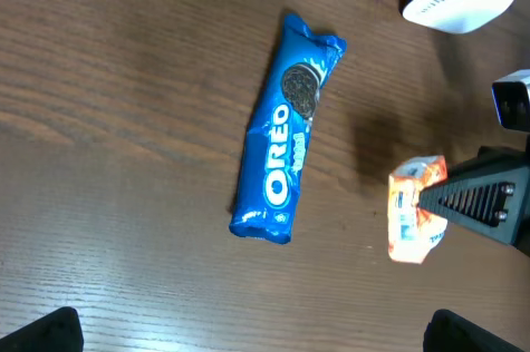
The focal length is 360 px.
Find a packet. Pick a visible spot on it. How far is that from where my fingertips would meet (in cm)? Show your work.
Where the fingertips would meet: pixel (248, 329), depth ≈ 9.5 cm
Packet: pixel (287, 126), depth ≈ 30.8 cm
Forward = object depth - fingertip depth = 30.8 - 9.5 = 21.3 cm
Right of the fingertips ≈ 3.1 cm
Down from the fingertips ≈ -9.8 cm
Total distance = √(forward² + right² + down²) = √(21.3² + 3.1² + (-9.8)²) = 23.7 cm
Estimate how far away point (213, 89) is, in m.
0.319
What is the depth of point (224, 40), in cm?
31.8
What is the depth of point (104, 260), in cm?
30.6
